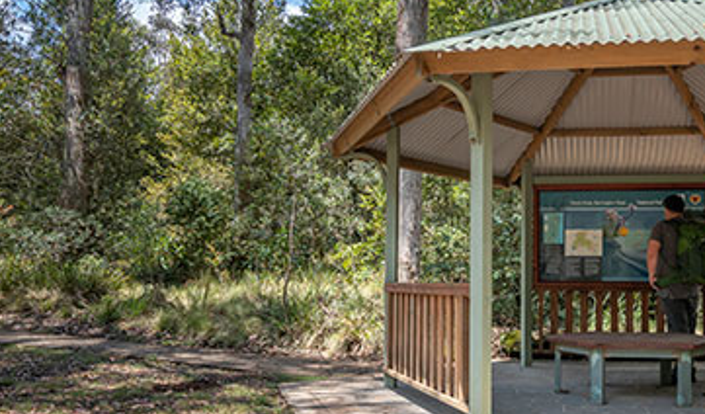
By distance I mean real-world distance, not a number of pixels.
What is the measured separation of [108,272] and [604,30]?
11147 mm

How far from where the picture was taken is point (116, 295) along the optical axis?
12514 mm

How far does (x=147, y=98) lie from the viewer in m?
22.0

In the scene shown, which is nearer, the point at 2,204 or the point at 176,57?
the point at 2,204

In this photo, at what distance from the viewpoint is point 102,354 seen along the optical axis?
29.7 feet

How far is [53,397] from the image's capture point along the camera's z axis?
669 centimetres

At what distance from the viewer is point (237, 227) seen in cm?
1334

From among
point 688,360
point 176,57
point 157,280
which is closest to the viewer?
point 688,360

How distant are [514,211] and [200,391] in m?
5.69

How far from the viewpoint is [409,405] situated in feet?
18.9

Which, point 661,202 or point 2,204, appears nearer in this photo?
point 661,202

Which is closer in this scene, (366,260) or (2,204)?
(366,260)

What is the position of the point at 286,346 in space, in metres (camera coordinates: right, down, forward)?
(-0.80, 1.80, 9.73)

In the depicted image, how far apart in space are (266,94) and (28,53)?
20.3ft

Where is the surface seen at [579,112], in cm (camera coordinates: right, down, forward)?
(232, -97, 710)

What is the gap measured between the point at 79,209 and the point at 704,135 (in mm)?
12408

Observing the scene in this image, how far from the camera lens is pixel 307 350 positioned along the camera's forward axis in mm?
9523

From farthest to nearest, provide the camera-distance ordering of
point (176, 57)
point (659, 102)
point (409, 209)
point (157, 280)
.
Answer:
point (176, 57) > point (157, 280) > point (409, 209) > point (659, 102)

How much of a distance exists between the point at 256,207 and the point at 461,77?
33.1 ft

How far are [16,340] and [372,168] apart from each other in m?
5.98

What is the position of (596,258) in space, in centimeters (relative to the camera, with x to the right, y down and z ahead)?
(275, 59, 782)

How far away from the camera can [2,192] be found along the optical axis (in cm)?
1903

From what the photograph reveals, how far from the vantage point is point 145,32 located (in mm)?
31883
